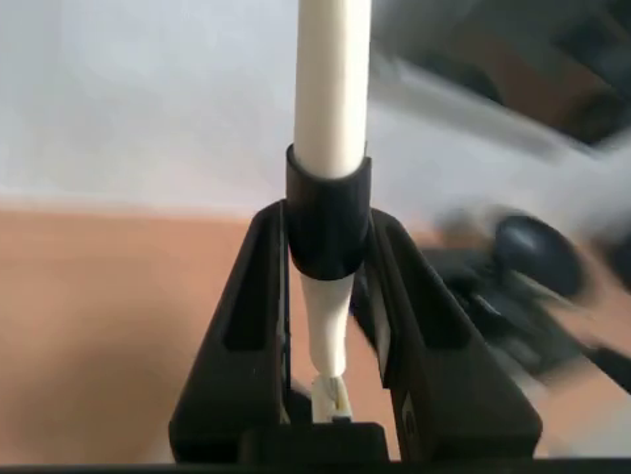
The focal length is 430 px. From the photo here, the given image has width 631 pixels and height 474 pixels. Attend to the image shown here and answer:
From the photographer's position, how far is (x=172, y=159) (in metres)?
0.681

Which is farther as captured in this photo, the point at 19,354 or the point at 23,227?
the point at 23,227

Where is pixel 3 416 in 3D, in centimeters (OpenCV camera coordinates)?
(-29.5, 17.0, 38.4)

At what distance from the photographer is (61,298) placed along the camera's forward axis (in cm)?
50.0

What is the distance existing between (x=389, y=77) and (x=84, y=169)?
46.2 cm

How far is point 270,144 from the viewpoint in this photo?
760 millimetres

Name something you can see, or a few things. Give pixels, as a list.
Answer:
- knife handle (333, 79)

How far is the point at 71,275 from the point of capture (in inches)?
20.87

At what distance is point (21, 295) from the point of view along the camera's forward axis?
476 millimetres

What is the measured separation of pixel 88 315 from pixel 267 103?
1.344ft

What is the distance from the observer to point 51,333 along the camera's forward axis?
0.465 m

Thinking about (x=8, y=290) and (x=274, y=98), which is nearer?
(x=8, y=290)

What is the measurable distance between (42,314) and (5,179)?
0.225 meters

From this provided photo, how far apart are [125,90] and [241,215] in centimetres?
32.6

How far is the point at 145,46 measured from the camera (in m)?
0.527

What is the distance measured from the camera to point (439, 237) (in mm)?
911

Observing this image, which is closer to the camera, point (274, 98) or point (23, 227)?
point (23, 227)

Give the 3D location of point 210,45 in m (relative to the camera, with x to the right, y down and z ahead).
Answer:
(-0.140, -0.256, 0.568)
